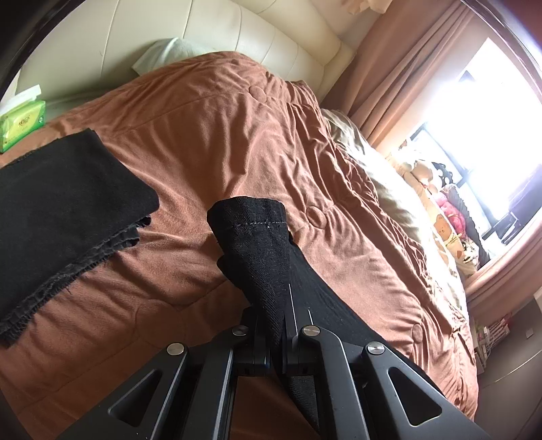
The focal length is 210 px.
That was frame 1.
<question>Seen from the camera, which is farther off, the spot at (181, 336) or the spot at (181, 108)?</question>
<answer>spot at (181, 108)</answer>
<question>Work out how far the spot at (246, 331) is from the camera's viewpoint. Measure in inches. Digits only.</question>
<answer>3.1</answer>
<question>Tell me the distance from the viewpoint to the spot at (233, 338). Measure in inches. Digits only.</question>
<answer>2.9</answer>
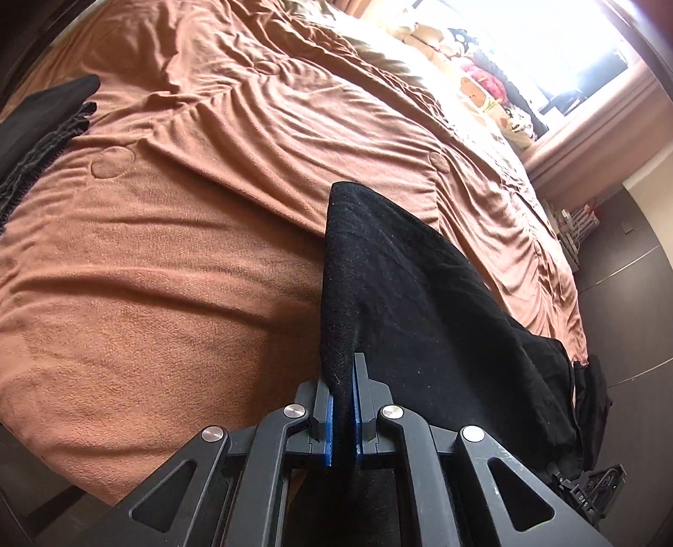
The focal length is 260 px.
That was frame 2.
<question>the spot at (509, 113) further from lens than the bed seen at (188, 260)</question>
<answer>yes</answer>
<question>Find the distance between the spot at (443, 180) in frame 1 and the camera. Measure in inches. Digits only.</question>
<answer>50.8</answer>
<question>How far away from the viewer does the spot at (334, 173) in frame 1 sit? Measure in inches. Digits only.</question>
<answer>21.1</answer>
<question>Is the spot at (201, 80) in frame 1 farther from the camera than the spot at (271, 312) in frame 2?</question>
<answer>yes</answer>
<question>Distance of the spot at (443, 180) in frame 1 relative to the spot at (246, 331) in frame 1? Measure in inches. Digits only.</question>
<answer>78.1</answer>
